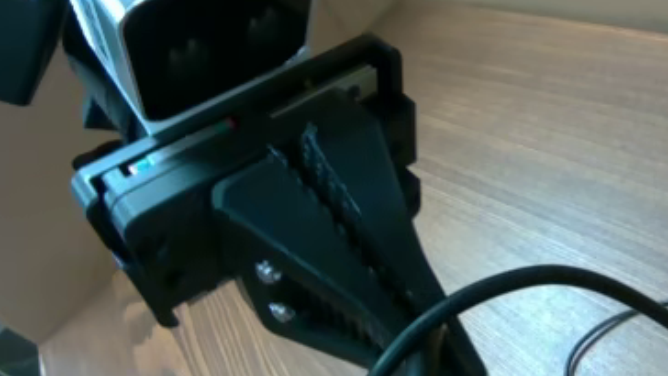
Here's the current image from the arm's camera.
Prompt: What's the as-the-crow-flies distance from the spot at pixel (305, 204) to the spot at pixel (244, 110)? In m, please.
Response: 0.037 m

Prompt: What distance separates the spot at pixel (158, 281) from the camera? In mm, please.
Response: 178 mm

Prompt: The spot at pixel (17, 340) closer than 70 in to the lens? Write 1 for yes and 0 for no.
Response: 0

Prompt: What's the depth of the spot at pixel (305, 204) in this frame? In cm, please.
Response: 15.1 cm

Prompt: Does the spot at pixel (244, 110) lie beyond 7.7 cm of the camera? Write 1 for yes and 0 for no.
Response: 1

